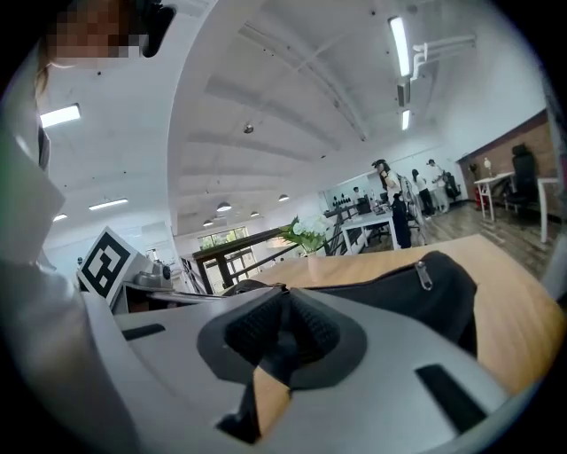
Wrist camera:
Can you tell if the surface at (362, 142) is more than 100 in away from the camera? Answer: Yep.
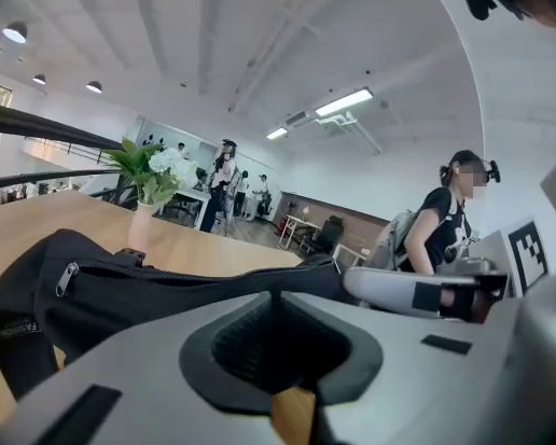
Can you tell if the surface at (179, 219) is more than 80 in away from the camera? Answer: Yep.
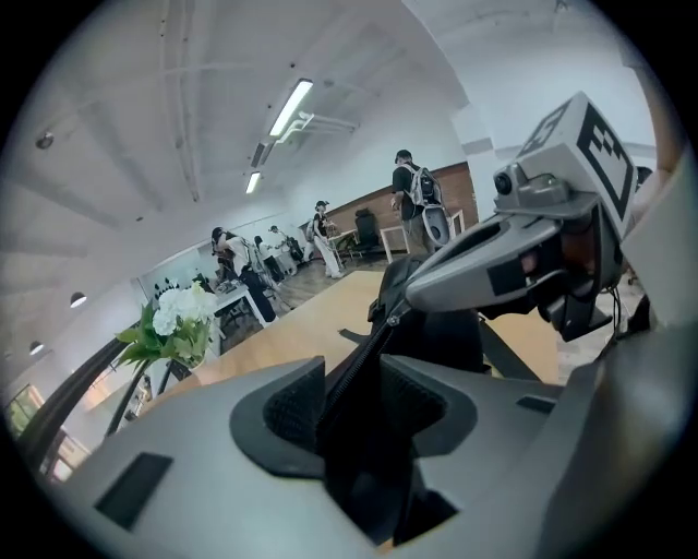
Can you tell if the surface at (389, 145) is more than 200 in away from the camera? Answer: Nope.
